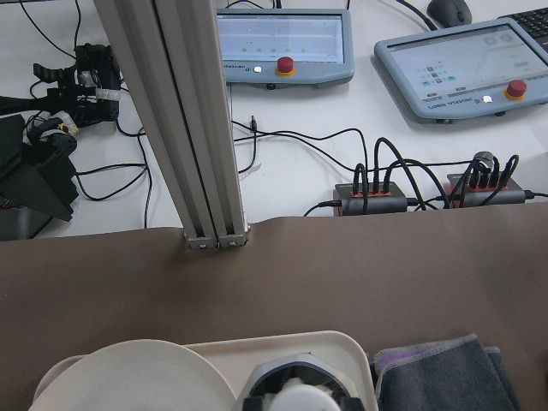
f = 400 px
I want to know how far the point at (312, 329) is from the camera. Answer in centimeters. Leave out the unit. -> 39.8
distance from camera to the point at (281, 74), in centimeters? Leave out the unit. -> 70.7
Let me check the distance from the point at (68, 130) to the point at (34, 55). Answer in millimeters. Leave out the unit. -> 285
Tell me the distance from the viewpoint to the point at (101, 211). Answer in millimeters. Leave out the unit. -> 599
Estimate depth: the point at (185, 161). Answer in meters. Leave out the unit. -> 0.320
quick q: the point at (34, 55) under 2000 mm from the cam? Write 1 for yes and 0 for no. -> 1
